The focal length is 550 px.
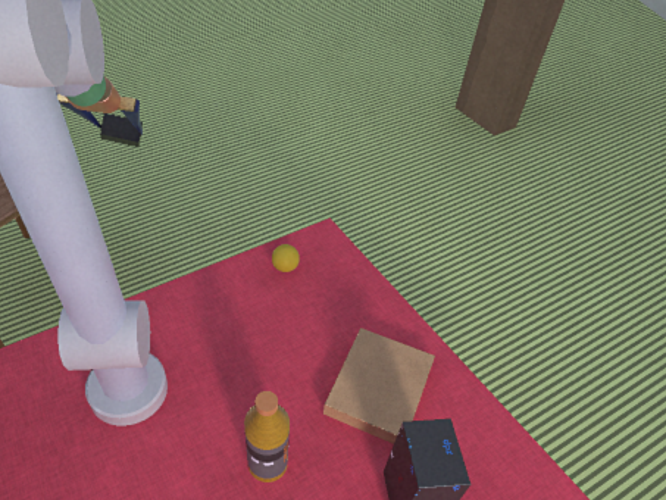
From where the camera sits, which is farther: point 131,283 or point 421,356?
point 131,283

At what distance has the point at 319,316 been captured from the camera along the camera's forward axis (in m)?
1.061

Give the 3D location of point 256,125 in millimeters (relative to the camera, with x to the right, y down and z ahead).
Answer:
(-368, -596, 2672)

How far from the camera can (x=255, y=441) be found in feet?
2.405

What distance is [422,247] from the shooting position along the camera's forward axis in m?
2.176

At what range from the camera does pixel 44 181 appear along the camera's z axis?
0.542 meters

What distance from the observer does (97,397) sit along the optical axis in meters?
0.861

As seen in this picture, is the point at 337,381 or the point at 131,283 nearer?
the point at 337,381

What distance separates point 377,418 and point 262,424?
9.40 inches

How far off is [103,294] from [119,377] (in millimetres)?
188

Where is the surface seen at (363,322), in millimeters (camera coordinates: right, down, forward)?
(59, 139, 1060)

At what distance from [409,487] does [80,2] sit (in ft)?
2.350

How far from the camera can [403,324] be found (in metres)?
1.066

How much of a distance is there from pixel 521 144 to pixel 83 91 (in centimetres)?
233.3

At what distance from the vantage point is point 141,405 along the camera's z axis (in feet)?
2.821

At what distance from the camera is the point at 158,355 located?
0.968 m

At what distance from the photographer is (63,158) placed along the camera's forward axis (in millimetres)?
546

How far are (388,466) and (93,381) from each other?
499 millimetres

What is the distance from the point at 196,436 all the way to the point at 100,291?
12.64 inches

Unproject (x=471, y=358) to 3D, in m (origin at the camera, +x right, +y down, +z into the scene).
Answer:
(0.450, 0.354, 1.835)
